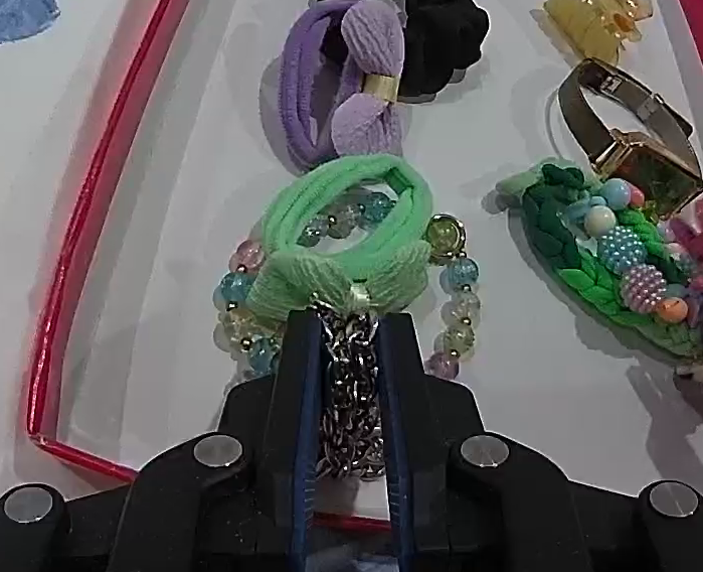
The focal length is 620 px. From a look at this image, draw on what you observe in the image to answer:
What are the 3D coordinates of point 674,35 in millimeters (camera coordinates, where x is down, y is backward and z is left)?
(-112, -248, -155)

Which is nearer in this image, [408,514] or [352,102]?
[408,514]

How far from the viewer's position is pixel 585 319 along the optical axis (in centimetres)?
17.4

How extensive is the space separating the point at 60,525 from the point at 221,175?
0.100 meters

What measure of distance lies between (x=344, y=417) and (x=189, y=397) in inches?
1.28

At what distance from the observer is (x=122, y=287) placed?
0.129m

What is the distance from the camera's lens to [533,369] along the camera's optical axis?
0.163 m

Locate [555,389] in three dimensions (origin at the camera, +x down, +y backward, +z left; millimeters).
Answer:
(30, -163, -55)

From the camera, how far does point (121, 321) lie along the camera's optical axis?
0.127m

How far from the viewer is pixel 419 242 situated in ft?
0.487

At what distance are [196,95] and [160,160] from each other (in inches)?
0.90

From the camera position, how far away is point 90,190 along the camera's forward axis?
0.375 feet

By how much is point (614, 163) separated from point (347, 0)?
0.098 metres

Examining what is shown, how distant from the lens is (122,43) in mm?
149

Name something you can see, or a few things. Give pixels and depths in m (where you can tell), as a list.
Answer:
- gold watch (638, 157): 0.179 m
- red-rimmed box (95, 207): 0.117 m
- green beaded braid (597, 258): 0.167 m
- bead bracelet (462, 308)
- purple bow tie (346, 87)
- silver chain (351, 399)

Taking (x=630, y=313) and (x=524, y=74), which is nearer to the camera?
(x=630, y=313)

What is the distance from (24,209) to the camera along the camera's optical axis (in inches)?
4.96

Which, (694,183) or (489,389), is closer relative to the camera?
(489,389)
